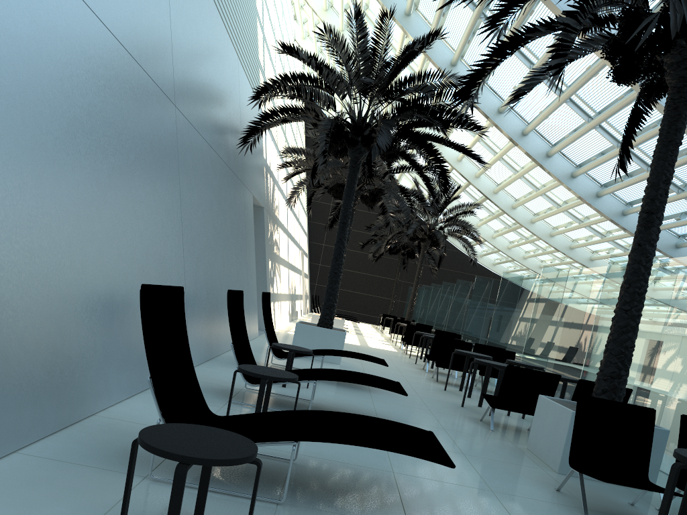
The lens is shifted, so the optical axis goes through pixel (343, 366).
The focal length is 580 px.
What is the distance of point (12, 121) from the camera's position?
361 centimetres

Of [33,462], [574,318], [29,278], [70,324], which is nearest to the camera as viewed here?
[33,462]

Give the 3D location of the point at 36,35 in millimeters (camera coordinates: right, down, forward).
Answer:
(-2059, -2222, 3924)

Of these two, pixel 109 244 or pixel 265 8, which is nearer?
pixel 109 244

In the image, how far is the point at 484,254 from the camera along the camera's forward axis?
34.5m

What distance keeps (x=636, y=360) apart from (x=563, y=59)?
465cm

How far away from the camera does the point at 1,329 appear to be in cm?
344

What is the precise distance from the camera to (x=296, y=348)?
7.85m

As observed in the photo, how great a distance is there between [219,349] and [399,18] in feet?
41.6

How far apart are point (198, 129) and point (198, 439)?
689 cm

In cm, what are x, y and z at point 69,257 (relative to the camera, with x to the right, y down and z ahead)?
(-202, -81, 432)

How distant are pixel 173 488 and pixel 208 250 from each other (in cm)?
691

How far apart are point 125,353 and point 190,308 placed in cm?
241

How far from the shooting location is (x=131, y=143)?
5660 millimetres

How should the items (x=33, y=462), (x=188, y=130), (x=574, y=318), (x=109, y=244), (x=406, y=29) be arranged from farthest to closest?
(x=406, y=29)
(x=574, y=318)
(x=188, y=130)
(x=109, y=244)
(x=33, y=462)

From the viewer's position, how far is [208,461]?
8.27 feet

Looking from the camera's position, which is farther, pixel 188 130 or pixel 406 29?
pixel 406 29

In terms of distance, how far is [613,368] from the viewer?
620cm

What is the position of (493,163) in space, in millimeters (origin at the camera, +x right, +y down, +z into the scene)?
(5334, -7202, 20808)

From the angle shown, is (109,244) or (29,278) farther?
(109,244)

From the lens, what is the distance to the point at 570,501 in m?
4.90

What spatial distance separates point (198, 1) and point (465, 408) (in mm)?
7228

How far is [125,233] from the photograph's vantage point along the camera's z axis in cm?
544
